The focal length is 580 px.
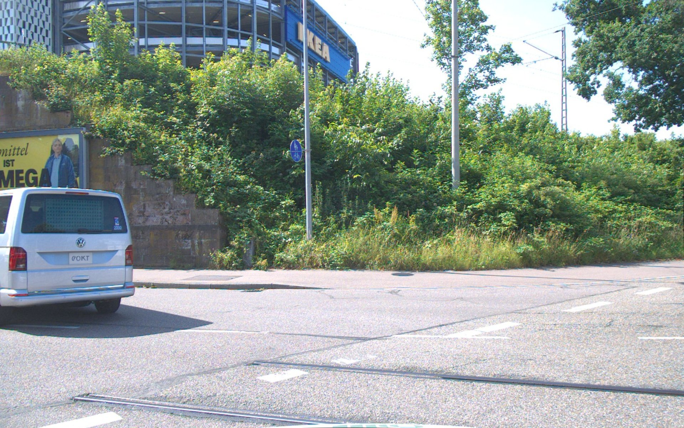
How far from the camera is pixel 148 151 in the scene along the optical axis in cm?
1769

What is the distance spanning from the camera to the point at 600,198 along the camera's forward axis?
76.5ft

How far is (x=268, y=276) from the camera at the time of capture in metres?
14.5

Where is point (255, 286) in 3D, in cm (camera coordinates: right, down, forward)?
(-213, 167, 1330)

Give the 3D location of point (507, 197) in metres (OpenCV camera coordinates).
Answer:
(5.33, -0.41, 19.13)

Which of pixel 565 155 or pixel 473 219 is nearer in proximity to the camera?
pixel 473 219

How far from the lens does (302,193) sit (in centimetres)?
1896

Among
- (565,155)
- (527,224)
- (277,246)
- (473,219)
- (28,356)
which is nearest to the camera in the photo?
(28,356)

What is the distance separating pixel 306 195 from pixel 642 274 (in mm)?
10202

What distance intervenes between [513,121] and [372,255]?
18.9 m

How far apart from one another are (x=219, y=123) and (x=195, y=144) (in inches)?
42.9

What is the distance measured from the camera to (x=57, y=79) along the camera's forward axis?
20.1m

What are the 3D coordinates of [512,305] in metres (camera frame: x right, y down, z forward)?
(2.91, 1.61, 10.19)

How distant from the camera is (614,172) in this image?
2587cm

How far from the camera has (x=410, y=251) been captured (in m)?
16.7

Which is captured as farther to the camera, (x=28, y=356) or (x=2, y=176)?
(x=2, y=176)

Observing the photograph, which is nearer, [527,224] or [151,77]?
[527,224]

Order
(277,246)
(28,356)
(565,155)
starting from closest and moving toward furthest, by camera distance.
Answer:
(28,356) < (277,246) < (565,155)

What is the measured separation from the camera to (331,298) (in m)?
11.3

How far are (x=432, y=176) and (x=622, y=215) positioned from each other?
805 cm

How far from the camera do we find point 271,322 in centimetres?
865

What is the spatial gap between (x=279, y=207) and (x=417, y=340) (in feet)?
37.5

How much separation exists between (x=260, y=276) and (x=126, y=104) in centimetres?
968
